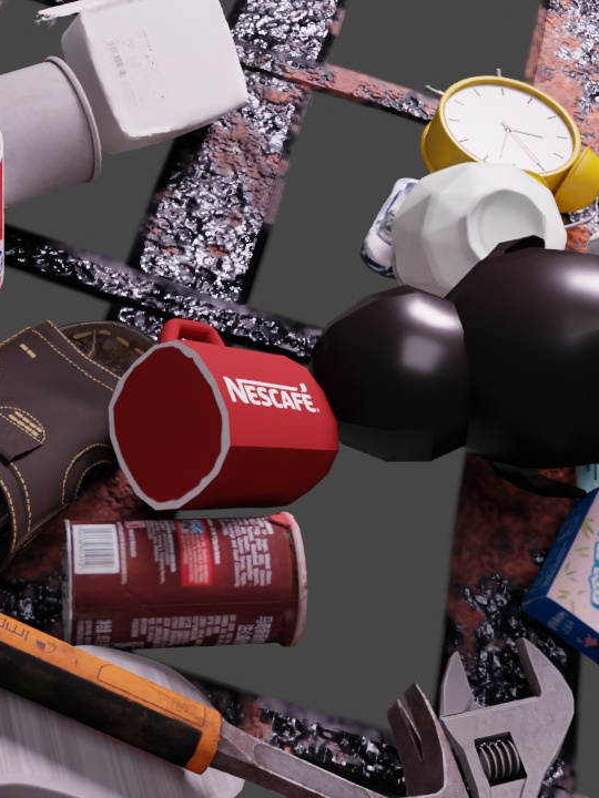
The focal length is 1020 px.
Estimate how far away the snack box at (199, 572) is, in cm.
53.5
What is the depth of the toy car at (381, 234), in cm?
72.0
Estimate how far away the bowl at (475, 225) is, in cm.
67.3
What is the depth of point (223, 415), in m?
0.52
